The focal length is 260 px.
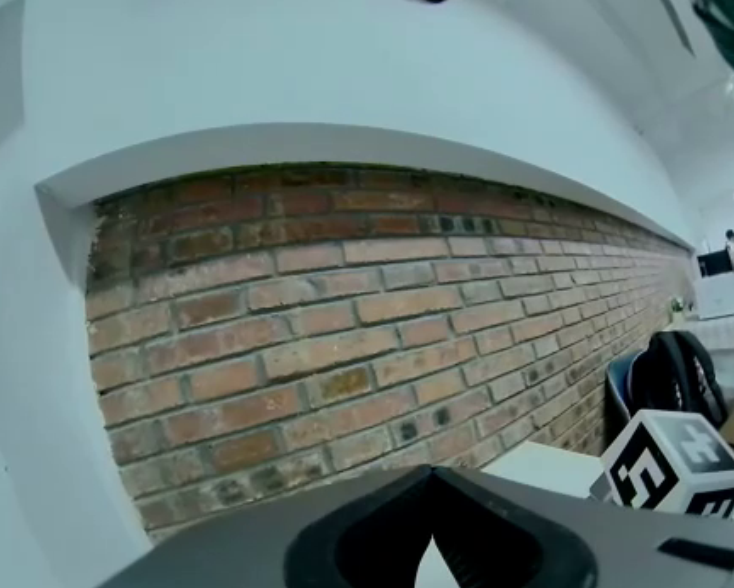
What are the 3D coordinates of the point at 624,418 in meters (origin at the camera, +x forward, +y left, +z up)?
(0.510, -0.833, -0.383)

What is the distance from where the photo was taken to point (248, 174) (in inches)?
19.98

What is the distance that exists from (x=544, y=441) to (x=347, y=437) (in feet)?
1.725

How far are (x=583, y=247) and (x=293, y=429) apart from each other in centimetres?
112.7

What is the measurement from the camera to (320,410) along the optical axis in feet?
1.333

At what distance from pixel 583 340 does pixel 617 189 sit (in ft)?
2.348

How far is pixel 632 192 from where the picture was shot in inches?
33.44

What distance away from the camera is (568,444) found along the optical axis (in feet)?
1.682

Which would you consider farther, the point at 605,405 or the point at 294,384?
the point at 605,405

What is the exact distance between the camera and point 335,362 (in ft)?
1.438

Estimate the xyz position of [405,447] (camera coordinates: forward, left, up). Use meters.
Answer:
(0.415, -0.062, -0.283)

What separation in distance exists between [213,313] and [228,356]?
0.248 ft

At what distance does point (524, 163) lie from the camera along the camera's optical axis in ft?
1.825

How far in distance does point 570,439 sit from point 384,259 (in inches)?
28.88

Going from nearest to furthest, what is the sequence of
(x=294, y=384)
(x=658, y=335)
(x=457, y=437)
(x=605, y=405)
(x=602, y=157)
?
(x=294, y=384), (x=457, y=437), (x=658, y=335), (x=605, y=405), (x=602, y=157)

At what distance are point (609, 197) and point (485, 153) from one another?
0.678 m

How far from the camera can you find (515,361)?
54.2 cm

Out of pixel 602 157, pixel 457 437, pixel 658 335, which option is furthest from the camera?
pixel 602 157

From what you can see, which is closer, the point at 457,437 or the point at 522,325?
the point at 457,437

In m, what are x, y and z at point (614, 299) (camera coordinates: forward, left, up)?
(0.789, -1.033, 0.023)

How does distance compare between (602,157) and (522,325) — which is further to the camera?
(602,157)

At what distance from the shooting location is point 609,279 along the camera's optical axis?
809 mm

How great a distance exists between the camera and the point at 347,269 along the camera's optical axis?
1.642 ft
